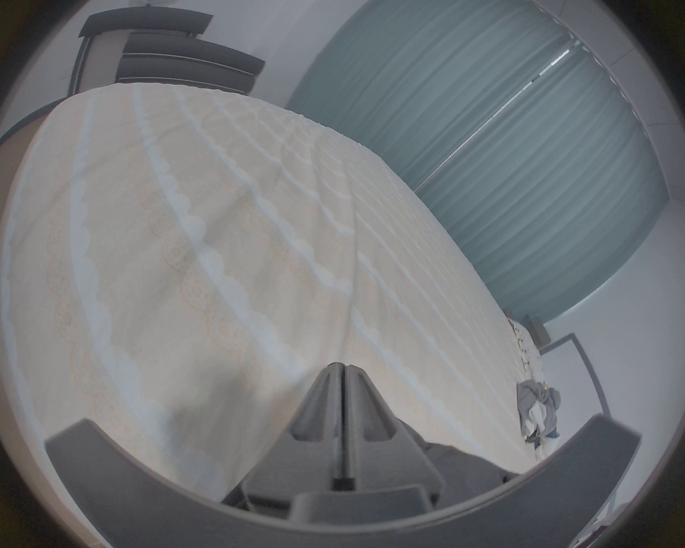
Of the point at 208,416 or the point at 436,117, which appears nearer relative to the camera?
the point at 208,416

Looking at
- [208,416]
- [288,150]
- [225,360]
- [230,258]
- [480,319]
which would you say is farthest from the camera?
[480,319]

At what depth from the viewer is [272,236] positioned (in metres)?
0.15

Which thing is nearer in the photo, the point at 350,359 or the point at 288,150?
the point at 350,359

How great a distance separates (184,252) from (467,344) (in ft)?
1.39

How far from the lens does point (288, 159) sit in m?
0.24

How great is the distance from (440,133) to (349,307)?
1.60 m

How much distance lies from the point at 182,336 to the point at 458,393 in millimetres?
297

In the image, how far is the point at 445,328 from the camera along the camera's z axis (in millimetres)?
267

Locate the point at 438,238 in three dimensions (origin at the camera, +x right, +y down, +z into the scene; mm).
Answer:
(381, -142, 673)

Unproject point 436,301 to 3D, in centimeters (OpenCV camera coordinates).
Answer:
(16.3, 4.7, 29.8)

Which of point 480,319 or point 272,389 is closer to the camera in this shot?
point 272,389

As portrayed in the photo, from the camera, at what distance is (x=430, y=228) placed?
26.74 inches

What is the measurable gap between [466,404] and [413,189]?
1497mm

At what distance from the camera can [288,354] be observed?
4.21 inches

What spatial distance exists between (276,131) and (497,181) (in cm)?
152.3

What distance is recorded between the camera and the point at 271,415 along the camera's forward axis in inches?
3.19

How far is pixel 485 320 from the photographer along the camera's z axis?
50.9 cm

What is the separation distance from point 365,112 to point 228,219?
1.75 metres

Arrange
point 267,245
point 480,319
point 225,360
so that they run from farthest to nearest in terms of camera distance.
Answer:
point 480,319
point 267,245
point 225,360

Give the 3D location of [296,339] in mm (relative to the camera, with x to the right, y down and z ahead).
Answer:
(-30, 43, 116)

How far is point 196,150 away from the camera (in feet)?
0.45

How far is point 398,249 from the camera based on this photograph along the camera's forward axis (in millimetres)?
308
